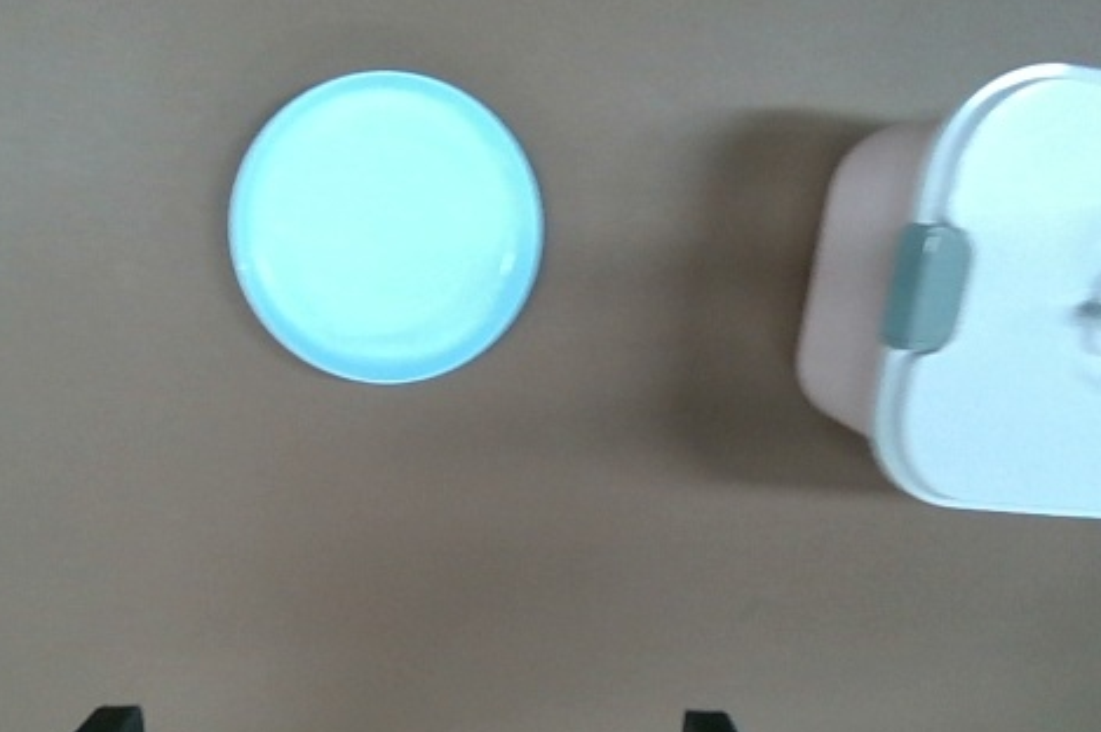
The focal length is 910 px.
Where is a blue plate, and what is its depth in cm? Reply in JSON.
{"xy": [386, 228], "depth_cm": 56.5}
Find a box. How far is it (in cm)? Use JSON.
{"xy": [1052, 294], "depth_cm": 48.3}
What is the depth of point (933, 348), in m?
0.48
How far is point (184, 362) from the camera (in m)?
0.57
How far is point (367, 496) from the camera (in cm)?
60.9
